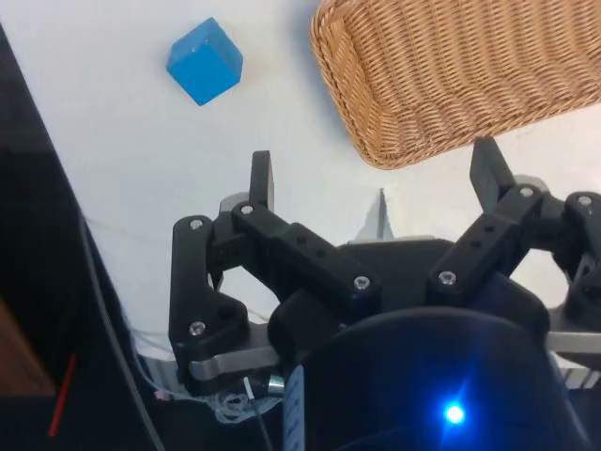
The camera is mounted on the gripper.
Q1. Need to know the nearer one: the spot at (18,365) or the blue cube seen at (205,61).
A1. Closer: the blue cube seen at (205,61)

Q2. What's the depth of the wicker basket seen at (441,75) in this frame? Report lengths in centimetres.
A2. Close to 57.6 cm.

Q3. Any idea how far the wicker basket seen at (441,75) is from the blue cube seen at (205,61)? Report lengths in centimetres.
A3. approx 23.5 cm

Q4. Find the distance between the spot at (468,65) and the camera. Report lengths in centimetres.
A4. About 56.8 cm from the camera.

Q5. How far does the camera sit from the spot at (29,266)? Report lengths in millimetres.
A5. 1499 mm.

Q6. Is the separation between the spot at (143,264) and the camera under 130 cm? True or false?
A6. True.

